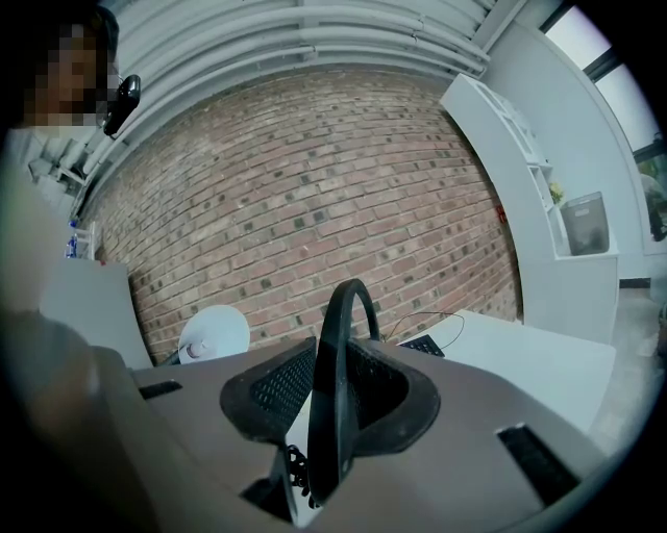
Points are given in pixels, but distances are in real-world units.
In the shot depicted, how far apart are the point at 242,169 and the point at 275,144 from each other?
0.624 feet

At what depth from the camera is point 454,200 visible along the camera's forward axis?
0.650 m

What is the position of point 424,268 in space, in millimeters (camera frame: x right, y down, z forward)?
(383, 21, 615)

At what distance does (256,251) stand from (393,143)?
80.9 cm

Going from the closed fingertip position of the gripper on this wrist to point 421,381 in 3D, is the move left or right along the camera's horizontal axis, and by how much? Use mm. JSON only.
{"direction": "right", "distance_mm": 43}

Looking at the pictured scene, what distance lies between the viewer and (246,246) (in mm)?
564

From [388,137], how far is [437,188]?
1.153ft

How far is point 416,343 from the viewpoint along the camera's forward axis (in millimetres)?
475

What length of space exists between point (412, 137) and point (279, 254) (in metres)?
0.888

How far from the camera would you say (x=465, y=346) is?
368mm

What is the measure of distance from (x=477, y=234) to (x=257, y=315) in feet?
3.638

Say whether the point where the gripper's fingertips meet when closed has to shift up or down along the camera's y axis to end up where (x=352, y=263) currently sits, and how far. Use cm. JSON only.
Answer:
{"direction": "up", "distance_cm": 5.0}

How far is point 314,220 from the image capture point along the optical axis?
59.0cm

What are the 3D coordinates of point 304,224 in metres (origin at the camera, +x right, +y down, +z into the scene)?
(-0.113, -0.149, 0.587)

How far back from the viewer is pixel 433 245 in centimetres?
62.5

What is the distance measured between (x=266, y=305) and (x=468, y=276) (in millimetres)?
921

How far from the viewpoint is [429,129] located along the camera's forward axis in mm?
669

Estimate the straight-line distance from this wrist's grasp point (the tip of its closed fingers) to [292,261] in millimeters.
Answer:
495

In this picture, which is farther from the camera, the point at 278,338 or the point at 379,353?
the point at 278,338

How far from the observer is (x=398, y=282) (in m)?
0.603

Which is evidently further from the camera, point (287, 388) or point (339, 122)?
point (339, 122)

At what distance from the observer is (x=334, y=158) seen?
61.1 centimetres

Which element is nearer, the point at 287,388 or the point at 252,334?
the point at 287,388

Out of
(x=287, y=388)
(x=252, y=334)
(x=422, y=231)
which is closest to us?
(x=287, y=388)

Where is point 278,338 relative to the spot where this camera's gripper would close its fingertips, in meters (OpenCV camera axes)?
(-0.207, 0.239, 0.447)

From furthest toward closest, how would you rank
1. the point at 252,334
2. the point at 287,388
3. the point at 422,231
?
the point at 422,231 → the point at 252,334 → the point at 287,388

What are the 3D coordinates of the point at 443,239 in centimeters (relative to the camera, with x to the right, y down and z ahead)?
(49.7, -10.6, 63.1)
